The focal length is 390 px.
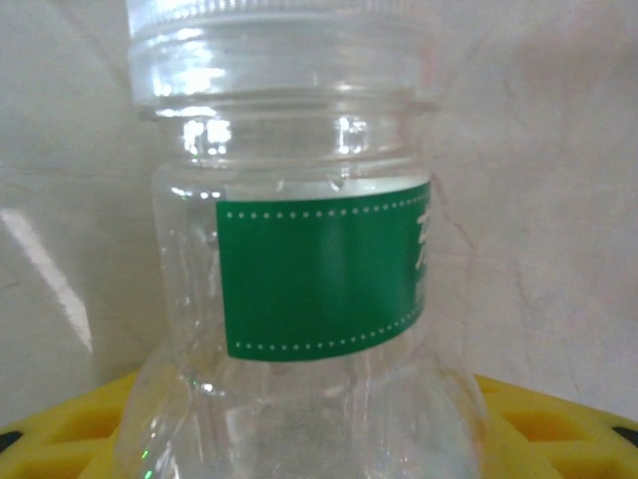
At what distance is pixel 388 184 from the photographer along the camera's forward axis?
0.270 ft

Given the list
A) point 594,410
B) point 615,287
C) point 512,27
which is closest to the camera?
point 594,410

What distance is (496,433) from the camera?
0.200 feet

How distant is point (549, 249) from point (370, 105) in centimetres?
7.2

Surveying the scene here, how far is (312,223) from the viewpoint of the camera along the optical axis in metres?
0.071

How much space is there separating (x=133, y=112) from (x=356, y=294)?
0.185ft

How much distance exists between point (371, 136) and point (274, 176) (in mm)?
24

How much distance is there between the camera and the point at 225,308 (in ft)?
0.244

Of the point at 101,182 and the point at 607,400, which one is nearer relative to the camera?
the point at 101,182

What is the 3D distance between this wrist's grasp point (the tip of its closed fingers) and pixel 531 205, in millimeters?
76

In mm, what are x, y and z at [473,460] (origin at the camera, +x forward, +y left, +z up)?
(62, -26, -35)

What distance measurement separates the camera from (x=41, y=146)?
2.89 inches

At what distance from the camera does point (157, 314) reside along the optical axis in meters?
0.088

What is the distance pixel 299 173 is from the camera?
0.076 m

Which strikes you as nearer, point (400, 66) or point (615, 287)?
point (400, 66)

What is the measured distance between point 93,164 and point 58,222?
14 millimetres

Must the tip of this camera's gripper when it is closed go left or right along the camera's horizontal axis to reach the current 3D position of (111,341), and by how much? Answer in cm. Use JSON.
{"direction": "left", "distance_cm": 4.6}

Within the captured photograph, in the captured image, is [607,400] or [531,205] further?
[607,400]

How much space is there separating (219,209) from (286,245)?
14mm

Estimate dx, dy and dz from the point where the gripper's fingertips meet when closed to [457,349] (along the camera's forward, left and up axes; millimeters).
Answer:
(23, -42, 3)

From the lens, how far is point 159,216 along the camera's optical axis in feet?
0.266

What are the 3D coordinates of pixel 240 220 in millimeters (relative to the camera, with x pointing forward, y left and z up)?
(70, 13, 4)

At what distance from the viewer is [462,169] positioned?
0.324 feet

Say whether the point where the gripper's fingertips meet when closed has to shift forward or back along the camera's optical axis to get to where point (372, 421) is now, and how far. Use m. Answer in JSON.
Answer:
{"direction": "back", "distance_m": 0.020}

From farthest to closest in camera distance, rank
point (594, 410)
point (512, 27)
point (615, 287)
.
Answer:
point (615, 287)
point (512, 27)
point (594, 410)

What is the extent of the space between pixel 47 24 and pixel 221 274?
0.177 ft

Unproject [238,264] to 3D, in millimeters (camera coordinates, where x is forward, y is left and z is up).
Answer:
(72, 14, -4)
